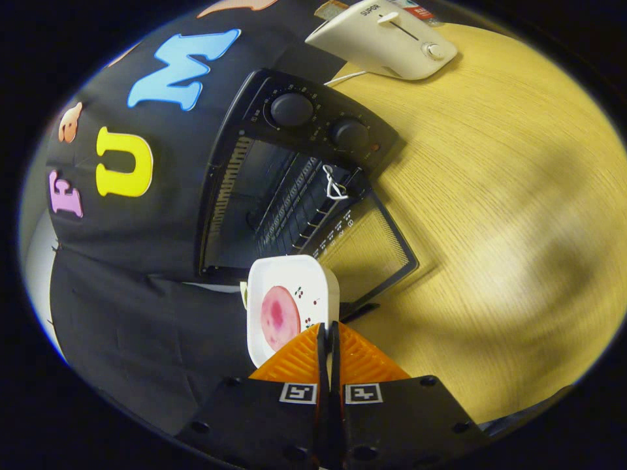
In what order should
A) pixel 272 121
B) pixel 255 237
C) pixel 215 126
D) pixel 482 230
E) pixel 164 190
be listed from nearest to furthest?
1. pixel 482 230
2. pixel 272 121
3. pixel 255 237
4. pixel 215 126
5. pixel 164 190

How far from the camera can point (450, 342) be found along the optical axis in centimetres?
14.3

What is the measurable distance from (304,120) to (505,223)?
194mm

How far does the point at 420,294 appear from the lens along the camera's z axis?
0.592 feet

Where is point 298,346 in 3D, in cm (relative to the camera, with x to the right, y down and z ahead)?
(-1.0, 7.2, 10.7)

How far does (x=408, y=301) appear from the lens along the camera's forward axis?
7.55 inches

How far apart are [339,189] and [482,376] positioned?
267 millimetres

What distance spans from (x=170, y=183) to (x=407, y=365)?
2.716 ft

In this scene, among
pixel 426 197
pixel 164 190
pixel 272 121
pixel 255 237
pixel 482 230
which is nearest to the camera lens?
pixel 482 230

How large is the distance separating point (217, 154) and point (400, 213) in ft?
0.647

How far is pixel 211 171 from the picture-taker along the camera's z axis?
0.626 ft

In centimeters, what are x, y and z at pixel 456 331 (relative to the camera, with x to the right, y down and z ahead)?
(12.7, 9.9, 14.1)

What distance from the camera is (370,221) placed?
24.5cm

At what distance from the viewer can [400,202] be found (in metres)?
0.215

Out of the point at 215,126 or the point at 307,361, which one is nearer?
the point at 307,361

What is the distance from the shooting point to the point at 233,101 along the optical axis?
0.445 feet

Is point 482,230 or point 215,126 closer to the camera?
point 482,230

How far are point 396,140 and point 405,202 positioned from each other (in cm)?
8.2

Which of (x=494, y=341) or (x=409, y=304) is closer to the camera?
(x=494, y=341)

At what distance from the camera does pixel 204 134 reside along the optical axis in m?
0.518

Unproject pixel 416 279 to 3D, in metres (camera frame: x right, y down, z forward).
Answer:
(0.100, 0.049, 0.188)

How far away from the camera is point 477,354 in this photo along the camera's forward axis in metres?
0.116

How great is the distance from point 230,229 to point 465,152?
390 millimetres
